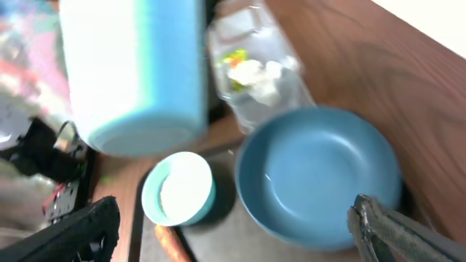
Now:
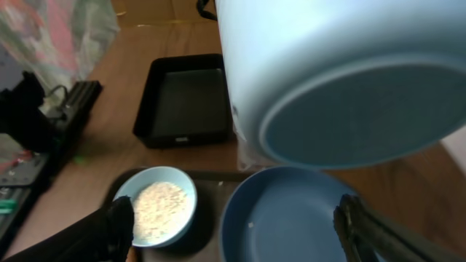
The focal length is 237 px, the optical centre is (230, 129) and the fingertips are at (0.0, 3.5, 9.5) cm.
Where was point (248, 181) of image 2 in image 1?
[252, 141]
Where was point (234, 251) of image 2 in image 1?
[258, 201]
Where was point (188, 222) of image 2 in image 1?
[211, 192]
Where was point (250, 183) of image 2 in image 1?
[254, 142]
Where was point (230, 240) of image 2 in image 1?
[251, 193]
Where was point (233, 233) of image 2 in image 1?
[252, 186]
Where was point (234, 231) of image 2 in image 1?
[253, 185]
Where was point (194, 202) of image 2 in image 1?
[211, 177]
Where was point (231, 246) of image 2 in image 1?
[253, 197]
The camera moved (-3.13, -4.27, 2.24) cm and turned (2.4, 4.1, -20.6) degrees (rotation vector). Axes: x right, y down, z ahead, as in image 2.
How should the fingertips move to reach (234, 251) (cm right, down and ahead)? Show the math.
In image 1: (258, 201)
Lens distortion: small
With the camera's turn undone = (258, 201) rotated by (-2.4, -4.1, 20.6) degrees = (212, 214)
Disparity in y = 214 - 251 = -37 px
Pixels from centre = 214 - 129 = 85 px
Depth = (focal length * move down - pixels from centre * move ahead) / disparity = (237 * (-4.27) - 85 * 2.24) / (-37) = (-1011.99 - 190.4) / (-37) = -1202.39 / (-37) = 32.5 cm
Right of the camera = (x - centre x) * depth / focal length = (234 - 230) * 32.5 / 237 = 0.5 cm
Down from the camera = (y - centre y) * depth / focal length = (251 - 129) * 32.5 / 237 = 16.7 cm
Offset = (right, down, depth) - fingertips = (0.5, 16.7, 32.5) - (0.0, 3.5, 9.5) = (0.5, 13.2, 23.0) cm
Between the fingers? no
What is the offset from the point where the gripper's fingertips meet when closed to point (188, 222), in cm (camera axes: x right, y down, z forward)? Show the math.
In image 1: (211, 192)
Lens distortion: small
With the camera's turn undone = (211, 192) rotated by (-2.4, -4.1, 20.6) degrees = (171, 189)
Disparity in y = 189 - 222 = -33 px
Pixels from centre = 189 - 129 = 60 px
Depth = (focal length * move down - pixels from centre * move ahead) / disparity = (237 * (-4.27) - 60 * 2.24) / (-33) = (-1011.99 - 134.4) / (-33) = -1146.39 / (-33) = 34.7 cm
Right of the camera = (x - centre x) * depth / focal length = (188 - 230) * 34.7 / 237 = -6.1 cm
Down from the camera = (y - centre y) * depth / focal length = (222 - 129) * 34.7 / 237 = 13.6 cm
Offset = (right, down, depth) - fingertips = (-6.1, 13.6, 34.7) - (0.0, 3.5, 9.5) = (-6.1, 10.1, 25.2) cm
Between the fingers? no
